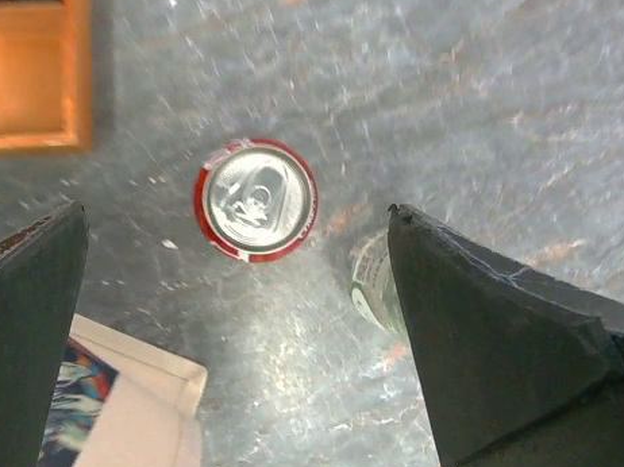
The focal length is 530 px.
Question: Find the true width of the red can.
1) 6.3 cm 2) 10.2 cm 3) 26.6 cm 4) 16.4 cm
Answer: 1

Question: Where along the depth axis is the red can, counting from the camera?
1) 26.0 cm 2) 17.8 cm
Answer: 1

